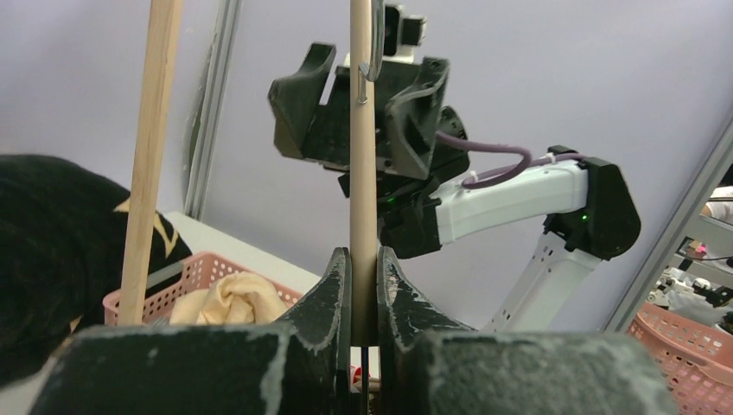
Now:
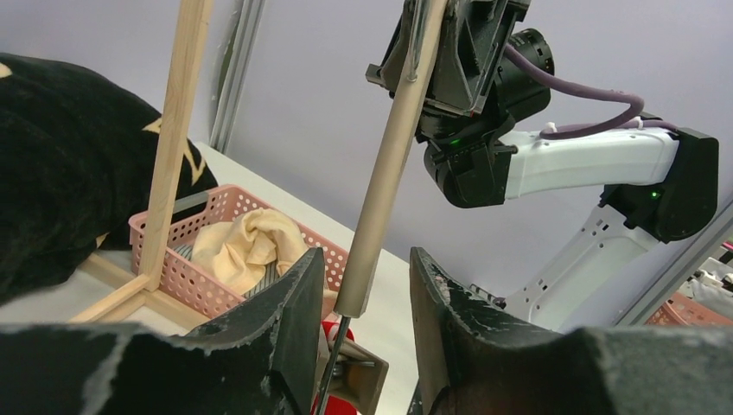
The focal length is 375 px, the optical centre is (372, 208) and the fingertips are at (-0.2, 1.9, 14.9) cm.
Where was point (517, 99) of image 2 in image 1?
[440, 164]
